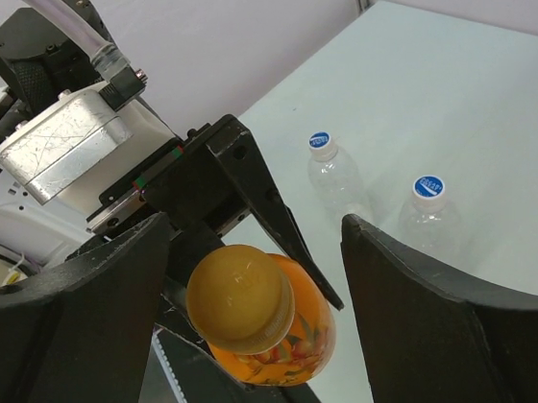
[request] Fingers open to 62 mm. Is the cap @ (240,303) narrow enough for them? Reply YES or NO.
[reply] YES
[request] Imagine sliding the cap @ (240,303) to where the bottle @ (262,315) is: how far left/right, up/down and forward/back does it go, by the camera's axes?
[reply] right 8 mm; down 3 mm; back 2 mm
